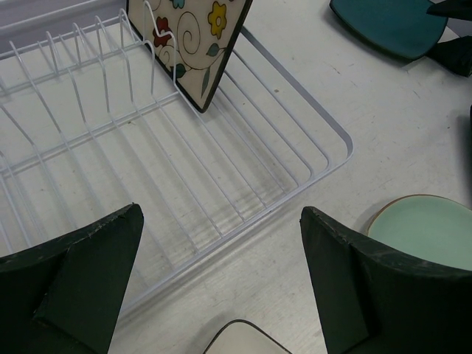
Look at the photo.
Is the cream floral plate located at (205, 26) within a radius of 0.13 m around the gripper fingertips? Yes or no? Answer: No.
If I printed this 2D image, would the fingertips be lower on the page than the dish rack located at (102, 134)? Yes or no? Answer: Yes.
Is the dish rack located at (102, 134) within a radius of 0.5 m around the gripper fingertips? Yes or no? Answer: Yes.
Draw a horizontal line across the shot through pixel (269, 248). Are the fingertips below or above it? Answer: Above.
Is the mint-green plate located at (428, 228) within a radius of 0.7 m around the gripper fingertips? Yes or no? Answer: Yes.
